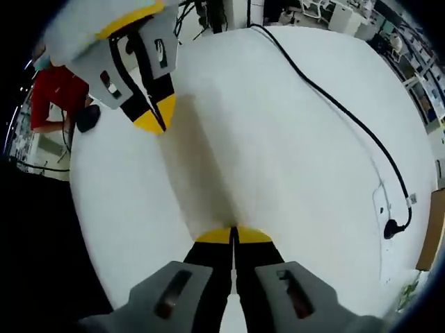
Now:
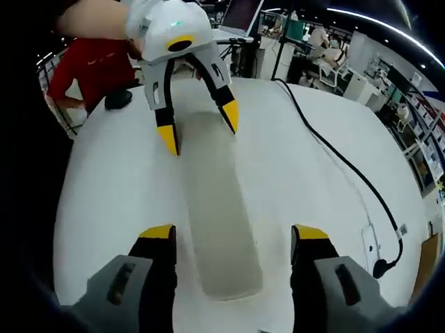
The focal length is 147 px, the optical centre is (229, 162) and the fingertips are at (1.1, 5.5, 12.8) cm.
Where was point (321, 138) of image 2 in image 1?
[318, 88]
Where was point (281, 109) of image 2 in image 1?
[267, 59]
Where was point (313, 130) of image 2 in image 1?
[308, 79]
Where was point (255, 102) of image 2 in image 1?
[233, 59]
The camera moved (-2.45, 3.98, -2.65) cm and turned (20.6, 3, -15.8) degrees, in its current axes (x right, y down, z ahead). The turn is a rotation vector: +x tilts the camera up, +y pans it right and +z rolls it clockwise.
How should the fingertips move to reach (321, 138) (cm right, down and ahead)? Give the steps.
Match in image 1: (318, 88)
Lens distortion: too large to triangulate
Estimated depth ≈ 23.3 cm
Right of the camera ≈ 17.0 cm
Down from the camera ≈ -4.5 cm
Offset = (right, down, depth) - fingertips = (17.0, -4.5, 23.3) - (1.1, 5.5, 12.8) = (15.9, -10.0, 10.5) cm
Between the fingers? no
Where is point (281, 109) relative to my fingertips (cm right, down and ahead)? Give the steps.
Match in image 1: (267, 59)
Lens distortion: too large to triangulate
Estimated depth ≈ 29.4 cm
Right of the camera ≈ 11.4 cm
Down from the camera ≈ -11.7 cm
Offset = (right, down, depth) - fingertips = (11.4, -11.7, 29.4) - (1.1, 5.5, 12.8) = (10.3, -17.2, 16.6) cm
Between the fingers? no
